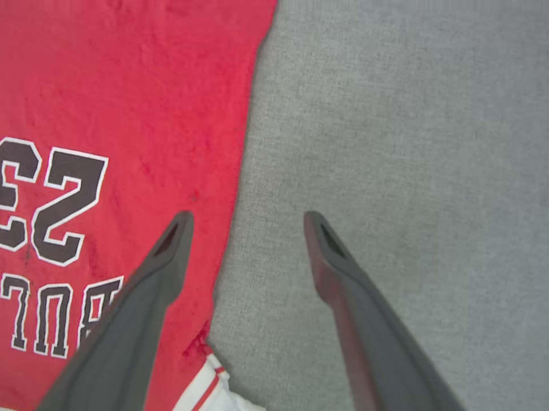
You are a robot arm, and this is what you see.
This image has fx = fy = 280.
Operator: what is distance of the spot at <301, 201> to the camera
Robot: around 7.7 in
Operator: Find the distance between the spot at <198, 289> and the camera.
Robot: around 7.7 in
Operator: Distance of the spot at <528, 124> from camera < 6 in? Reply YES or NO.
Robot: NO
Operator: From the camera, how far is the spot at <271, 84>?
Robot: around 7.6 in
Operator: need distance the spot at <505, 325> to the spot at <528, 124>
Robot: around 5.7 in
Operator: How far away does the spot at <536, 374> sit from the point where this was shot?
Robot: around 8.5 in
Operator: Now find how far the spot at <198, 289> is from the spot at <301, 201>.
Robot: around 3.8 in
